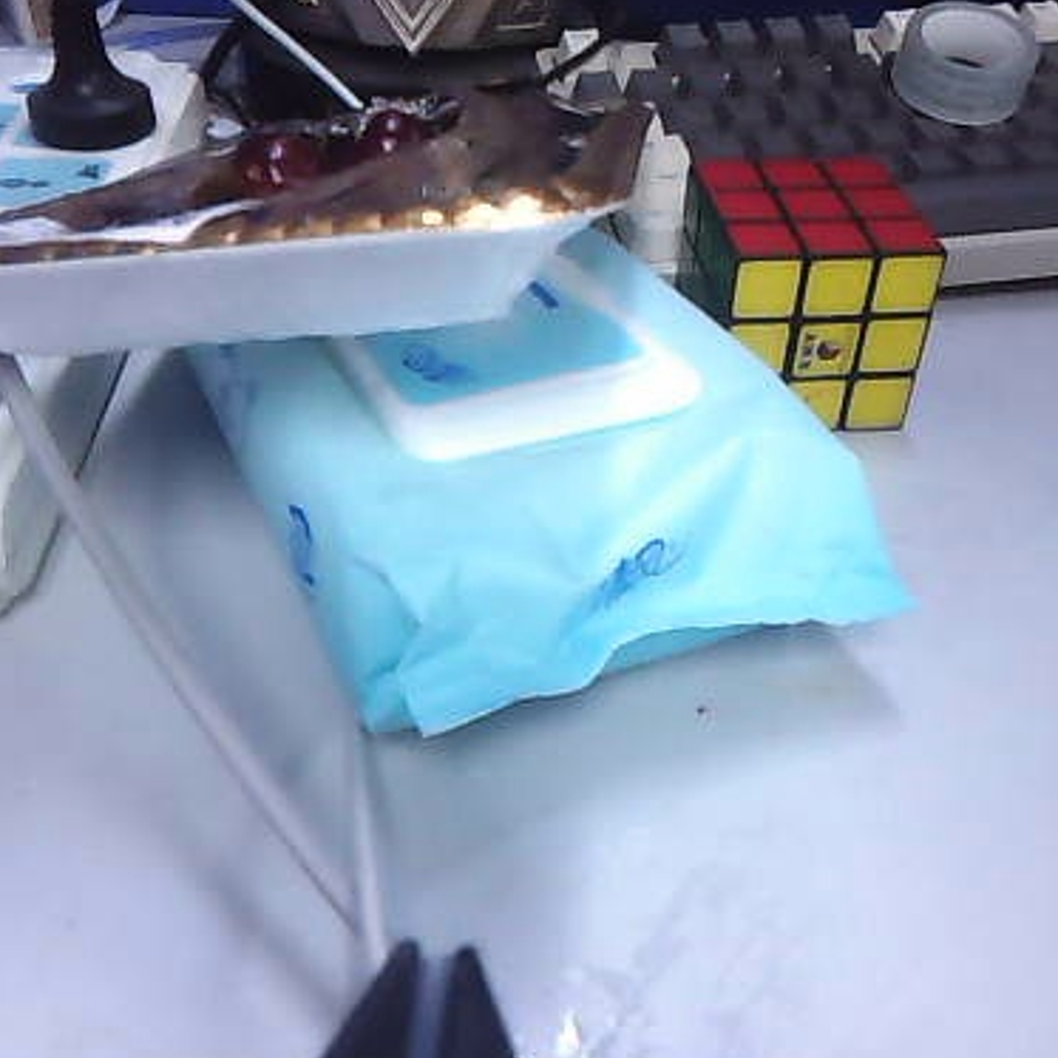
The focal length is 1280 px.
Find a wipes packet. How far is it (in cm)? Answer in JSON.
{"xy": [580, 506], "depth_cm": 25.0}
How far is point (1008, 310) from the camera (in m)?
0.406
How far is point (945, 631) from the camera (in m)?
0.293
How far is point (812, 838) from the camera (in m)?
0.248
